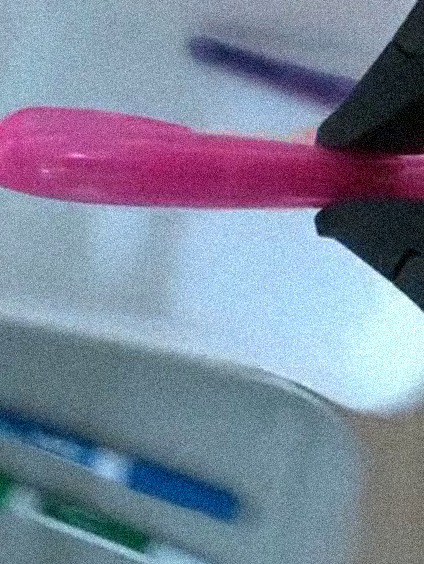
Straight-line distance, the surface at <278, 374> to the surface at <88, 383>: 8.0 centimeters.
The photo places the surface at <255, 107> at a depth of 24.4 centimeters.
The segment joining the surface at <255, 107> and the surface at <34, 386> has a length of 15.2 centimeters.
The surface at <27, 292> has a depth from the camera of 24.3 centimeters.
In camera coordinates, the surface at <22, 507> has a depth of 24.5 centimeters.
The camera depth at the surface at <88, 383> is 25.1 centimeters.
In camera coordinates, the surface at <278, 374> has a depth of 23.8 centimeters.
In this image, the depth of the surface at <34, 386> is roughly 25.3 centimeters.
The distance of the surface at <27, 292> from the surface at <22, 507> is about 8.6 centimeters.
